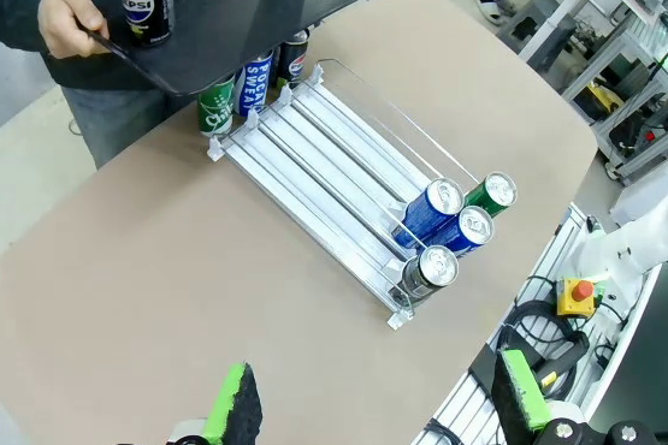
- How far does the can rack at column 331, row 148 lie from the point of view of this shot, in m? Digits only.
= 0.676
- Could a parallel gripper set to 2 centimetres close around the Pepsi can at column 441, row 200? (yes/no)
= no
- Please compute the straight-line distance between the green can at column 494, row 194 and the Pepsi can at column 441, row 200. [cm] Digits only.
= 8.4
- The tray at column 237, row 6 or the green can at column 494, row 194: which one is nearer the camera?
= tray
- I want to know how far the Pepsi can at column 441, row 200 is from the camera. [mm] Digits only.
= 535
